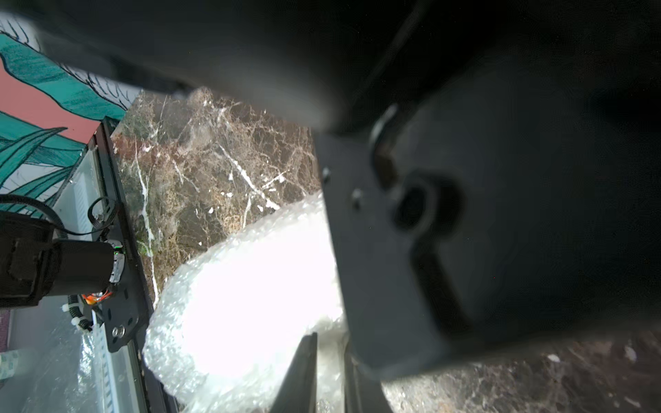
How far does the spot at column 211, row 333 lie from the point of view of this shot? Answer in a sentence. The z-distance from the camera to the spot at column 211, row 333 is 0.114 m.
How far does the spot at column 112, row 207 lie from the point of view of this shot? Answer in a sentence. The z-distance from the camera to the spot at column 112, row 207 is 0.339 m.
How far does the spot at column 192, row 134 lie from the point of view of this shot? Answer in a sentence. The z-distance from the camera to the spot at column 192, row 134 is 0.301 m.
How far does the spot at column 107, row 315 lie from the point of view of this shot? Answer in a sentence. The z-distance from the camera to the spot at column 107, row 315 is 0.293 m.
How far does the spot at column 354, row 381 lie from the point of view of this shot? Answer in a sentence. The z-distance from the camera to the spot at column 354, row 381 is 0.066 m.
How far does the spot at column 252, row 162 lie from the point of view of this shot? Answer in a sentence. The z-distance from the camera to the spot at column 252, row 162 is 0.243 m.
